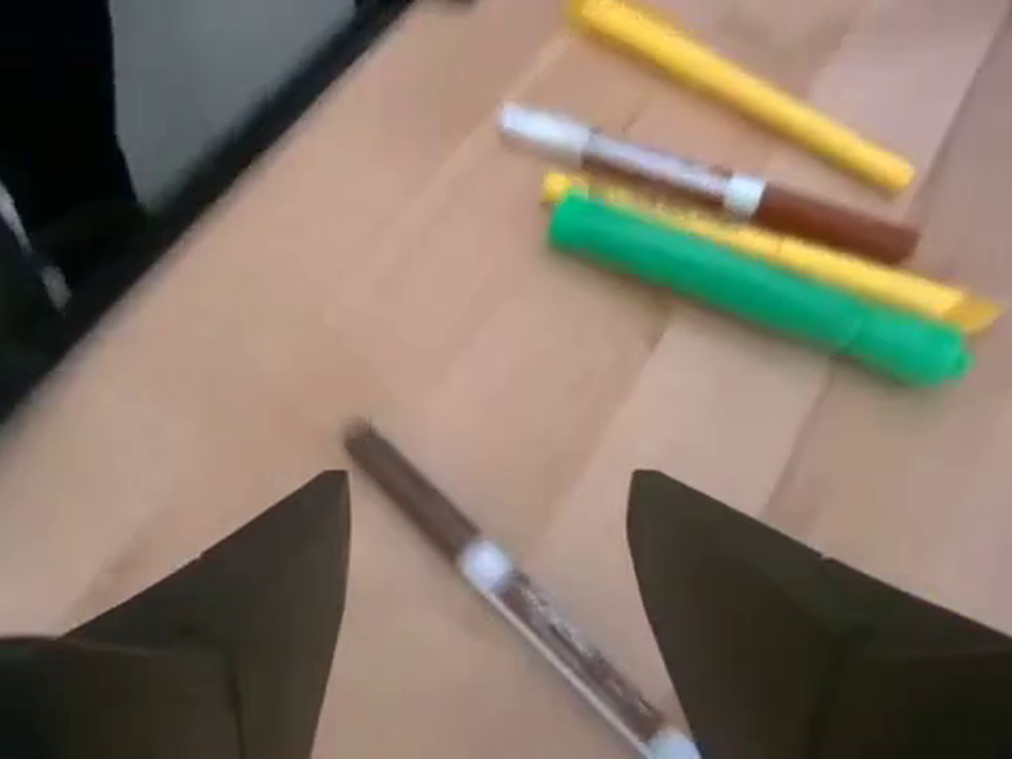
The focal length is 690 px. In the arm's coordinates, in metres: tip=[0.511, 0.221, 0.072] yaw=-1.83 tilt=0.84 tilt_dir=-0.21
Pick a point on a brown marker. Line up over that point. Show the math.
Brown marker: at (500, 585)
Going straight down, the gripper lands at: (487, 583)
Offset right in the image ≈ 0.003 m
Offset up in the image ≈ 0.000 m
Image right, in the arm's axes = (cos(yaw), sin(yaw)) = (cos(-1.83), sin(-1.83)) = (-0.256, -0.967)
Image up, in the arm's axes = (-sin(yaw), cos(yaw)) = (0.967, -0.256)
Move = offset right * image right + offset up * image up = 0.003 * (-0.256, -0.967) + 0.000 * (0.967, -0.256) = (-0.001, -0.003) m
Target = tip + move = (0.511, 0.221) + (-0.001, -0.003) = (0.510, 0.218) m
Length of the move = sqrt((-0.001)^2 + (-0.003)^2) = 0.003 m
Lined up before the move (within 0.02 m)? 0.003 < 0.02, so yes
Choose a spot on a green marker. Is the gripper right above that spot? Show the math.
Green marker: at (753, 298)
Going straight down, the gripper lands at: (487, 583)
Offset right in the image ≈ 0.078 m
Offset up in the image ≈ 0.079 m
Image right, in the arm's axes = (cos(yaw), sin(yaw)) = (cos(-1.83), sin(-1.83)) = (-0.256, -0.967)
Image up, in the arm's axes = (-sin(yaw), cos(yaw)) = (0.967, -0.256)
Move = offset right * image right + offset up * image up = 0.078 * (-0.256, -0.967) + 0.079 * (0.967, -0.256) = (0.056, -0.096) m
Target = tip + move = (0.511, 0.221) + (0.056, -0.096) = (0.567, 0.125) m
Length of the move = sqrt(0.056^2 + (-0.096)^2) = 0.111 m
Lined up (within 0.02 m)? 0.111 >= 0.02, so no
